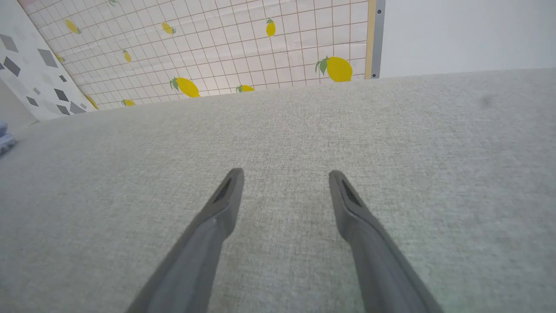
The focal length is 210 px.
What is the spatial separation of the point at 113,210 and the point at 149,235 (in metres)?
0.04

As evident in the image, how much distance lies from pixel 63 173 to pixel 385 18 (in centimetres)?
92.2

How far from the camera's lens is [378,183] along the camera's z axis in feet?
0.37

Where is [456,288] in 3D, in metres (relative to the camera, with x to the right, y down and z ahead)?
(0.061, 0.046, 0.070)

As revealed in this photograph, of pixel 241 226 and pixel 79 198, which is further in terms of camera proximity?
pixel 79 198

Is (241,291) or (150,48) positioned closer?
(241,291)

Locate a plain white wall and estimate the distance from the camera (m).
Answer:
[468, 34], 0.699 m

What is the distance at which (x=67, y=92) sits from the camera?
3.340 ft

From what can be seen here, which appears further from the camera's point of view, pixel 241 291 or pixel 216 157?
pixel 216 157

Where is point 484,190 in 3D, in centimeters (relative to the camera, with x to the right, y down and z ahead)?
(9.9, 1.6, 9.8)

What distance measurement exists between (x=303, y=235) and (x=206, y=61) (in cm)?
83.1

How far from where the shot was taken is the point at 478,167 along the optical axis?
0.11 meters

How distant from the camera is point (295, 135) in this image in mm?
167

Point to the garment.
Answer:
[0, 131]

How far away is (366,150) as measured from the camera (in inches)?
5.37

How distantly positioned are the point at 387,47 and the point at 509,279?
899mm

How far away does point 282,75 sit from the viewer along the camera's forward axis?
75.7 cm

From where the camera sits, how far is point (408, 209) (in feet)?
0.32

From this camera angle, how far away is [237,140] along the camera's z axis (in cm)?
17.6
